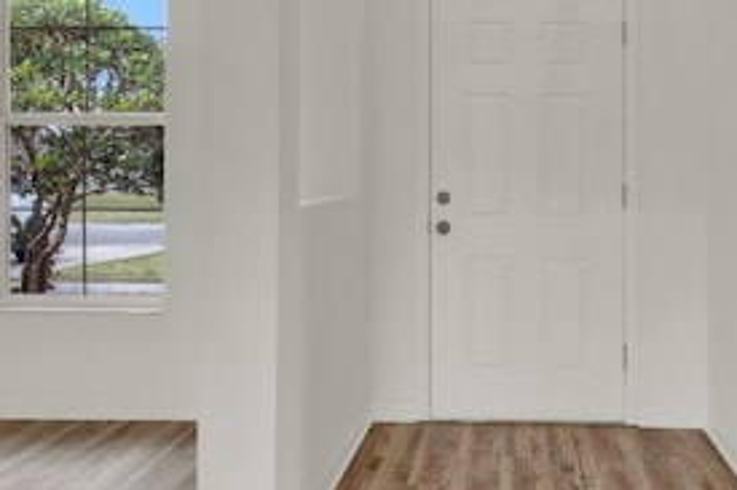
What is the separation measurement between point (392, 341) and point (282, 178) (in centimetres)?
189

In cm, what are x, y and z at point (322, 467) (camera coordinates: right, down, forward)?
(-15, 80, 352)

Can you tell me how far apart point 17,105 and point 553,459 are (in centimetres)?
310

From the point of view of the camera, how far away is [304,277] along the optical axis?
317cm

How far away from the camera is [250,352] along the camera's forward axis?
283 centimetres

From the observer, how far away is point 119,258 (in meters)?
4.86

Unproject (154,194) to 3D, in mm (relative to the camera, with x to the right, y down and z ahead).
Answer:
(-1052, -264, 4782)

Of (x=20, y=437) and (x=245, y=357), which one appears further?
(x=20, y=437)

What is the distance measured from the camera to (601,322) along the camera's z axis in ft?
14.6

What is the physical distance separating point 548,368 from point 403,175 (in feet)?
3.78

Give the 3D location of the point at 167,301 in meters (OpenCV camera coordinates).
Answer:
(-0.95, 0.26, 4.66)

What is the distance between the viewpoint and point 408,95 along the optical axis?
14.7 ft

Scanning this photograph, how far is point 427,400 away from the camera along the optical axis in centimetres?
457

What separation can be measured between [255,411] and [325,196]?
1.43 metres

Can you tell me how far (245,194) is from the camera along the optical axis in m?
2.79

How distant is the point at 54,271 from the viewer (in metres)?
4.88

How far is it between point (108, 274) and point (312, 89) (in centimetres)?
147

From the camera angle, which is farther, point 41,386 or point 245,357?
point 41,386

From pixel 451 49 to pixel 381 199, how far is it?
31.3 inches

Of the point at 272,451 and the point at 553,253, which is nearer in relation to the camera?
the point at 272,451

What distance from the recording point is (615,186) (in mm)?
4402
